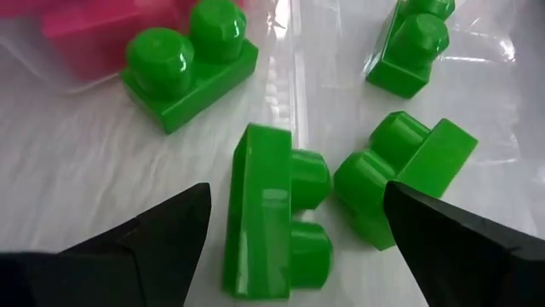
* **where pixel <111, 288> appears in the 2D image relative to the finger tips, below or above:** below
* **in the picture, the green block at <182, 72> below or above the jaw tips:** above
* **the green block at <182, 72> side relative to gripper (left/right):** left
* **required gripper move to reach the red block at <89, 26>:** 9 cm to the left / 7 cm up / 3 cm forward
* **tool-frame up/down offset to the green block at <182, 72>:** 5 cm up
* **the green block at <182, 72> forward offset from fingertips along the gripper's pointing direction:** 2 cm
